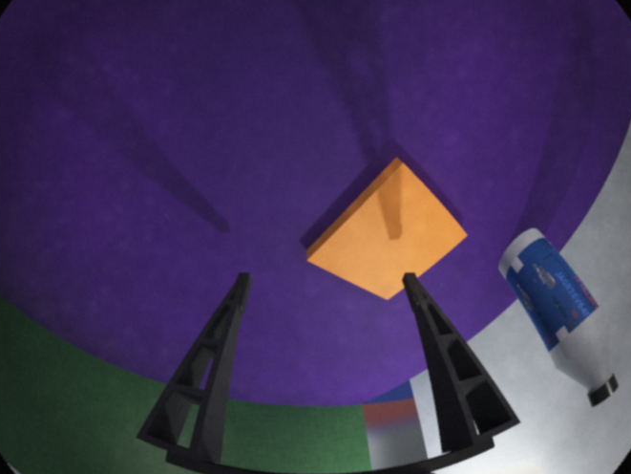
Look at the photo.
**What is the distance between the surface at (241, 44) and the bottle at (555, 310), measured point to point? Round it.**
approximately 11 inches

**What is the distance between the surface at (371, 351) and the surface at (322, 234), measured point to point? Round it.**
approximately 8 inches

**What is the distance between the surface at (300, 315) and the surface at (345, 184), measured point to point? Round it.**
approximately 5 inches

**What is the distance between the tile at (388, 233) and the surface at (128, 282), measured point to point? Round it.**
approximately 9 inches

**The bottle at (555, 310) or the surface at (128, 282), farther from camera?**
the surface at (128, 282)

